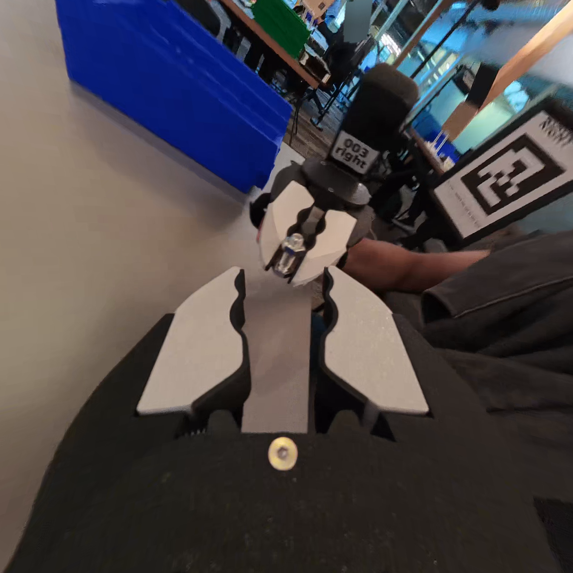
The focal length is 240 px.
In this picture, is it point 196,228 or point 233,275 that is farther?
point 196,228

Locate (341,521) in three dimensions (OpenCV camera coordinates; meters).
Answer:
(0.009, 0.040, 0.041)

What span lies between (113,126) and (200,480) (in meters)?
0.42

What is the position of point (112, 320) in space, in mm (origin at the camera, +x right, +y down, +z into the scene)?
(-149, 29, 205)

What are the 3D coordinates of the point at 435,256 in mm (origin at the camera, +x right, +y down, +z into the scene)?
(273, -55, 440)

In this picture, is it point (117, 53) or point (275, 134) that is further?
point (275, 134)

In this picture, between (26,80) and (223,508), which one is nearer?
(223,508)

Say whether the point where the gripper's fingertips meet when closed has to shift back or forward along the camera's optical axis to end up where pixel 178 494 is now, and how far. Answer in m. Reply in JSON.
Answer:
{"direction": "back", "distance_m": 0.100}

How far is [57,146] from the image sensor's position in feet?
0.84

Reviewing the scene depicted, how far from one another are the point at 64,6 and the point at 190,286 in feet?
1.07

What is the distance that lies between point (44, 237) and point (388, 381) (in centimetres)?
28.5

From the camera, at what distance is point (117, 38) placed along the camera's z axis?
0.889ft

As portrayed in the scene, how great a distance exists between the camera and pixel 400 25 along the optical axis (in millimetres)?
4776

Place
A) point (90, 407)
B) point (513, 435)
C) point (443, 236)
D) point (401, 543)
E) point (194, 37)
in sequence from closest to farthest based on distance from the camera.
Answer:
point (401, 543) → point (90, 407) → point (513, 435) → point (194, 37) → point (443, 236)

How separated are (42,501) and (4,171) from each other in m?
0.30

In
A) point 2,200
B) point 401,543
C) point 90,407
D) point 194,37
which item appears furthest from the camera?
point 194,37

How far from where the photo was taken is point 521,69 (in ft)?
9.52

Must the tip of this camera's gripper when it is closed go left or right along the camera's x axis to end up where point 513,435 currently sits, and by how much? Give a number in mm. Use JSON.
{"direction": "right", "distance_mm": 249}

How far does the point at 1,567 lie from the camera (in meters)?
0.12

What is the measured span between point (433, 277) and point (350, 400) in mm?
436

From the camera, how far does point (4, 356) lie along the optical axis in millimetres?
159

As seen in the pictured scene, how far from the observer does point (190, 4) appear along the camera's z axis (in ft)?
5.01

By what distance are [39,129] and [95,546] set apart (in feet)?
1.25

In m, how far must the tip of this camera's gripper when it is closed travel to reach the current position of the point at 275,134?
0.47

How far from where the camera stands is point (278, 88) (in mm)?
3087

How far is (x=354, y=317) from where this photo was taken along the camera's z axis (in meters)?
0.09

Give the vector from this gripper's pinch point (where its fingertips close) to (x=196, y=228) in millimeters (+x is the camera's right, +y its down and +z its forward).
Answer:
(-115, -65, 167)
